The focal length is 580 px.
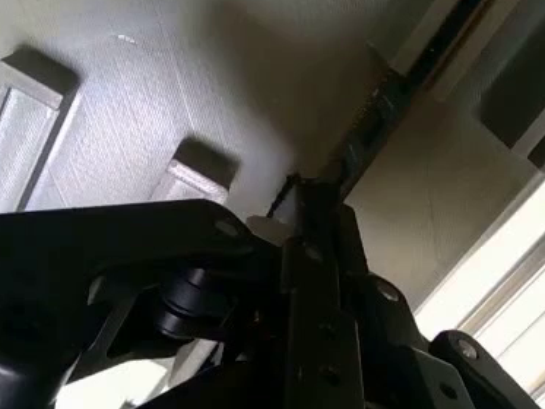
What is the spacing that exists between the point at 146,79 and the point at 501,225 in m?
0.112

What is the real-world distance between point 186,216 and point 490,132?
0.090 m

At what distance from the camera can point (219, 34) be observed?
14.7 centimetres

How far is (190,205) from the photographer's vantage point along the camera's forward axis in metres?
0.113

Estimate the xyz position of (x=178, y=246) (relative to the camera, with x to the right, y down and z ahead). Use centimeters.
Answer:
(-1.6, 0.7, 10.0)

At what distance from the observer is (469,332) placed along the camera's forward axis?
19.2cm

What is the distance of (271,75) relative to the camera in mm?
151

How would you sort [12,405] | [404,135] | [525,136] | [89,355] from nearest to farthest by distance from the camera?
1. [12,405]
2. [89,355]
3. [525,136]
4. [404,135]

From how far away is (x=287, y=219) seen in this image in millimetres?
149

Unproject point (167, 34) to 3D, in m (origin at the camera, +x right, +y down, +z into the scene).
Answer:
(-0.026, -0.042, 0.147)

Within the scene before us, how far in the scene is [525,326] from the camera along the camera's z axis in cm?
19.1

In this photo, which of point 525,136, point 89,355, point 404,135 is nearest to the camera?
point 89,355

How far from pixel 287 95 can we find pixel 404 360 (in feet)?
0.269

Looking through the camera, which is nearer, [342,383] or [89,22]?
[342,383]

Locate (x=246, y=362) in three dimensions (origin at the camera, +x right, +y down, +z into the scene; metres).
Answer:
(-0.004, 0.025, 0.089)

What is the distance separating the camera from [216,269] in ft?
0.351

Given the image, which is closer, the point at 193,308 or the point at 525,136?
the point at 193,308

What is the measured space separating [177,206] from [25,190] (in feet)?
0.231

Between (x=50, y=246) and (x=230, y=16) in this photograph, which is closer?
(x=50, y=246)

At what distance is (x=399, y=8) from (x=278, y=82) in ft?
0.114

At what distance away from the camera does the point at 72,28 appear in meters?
0.147

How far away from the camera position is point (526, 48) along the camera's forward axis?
0.480 feet
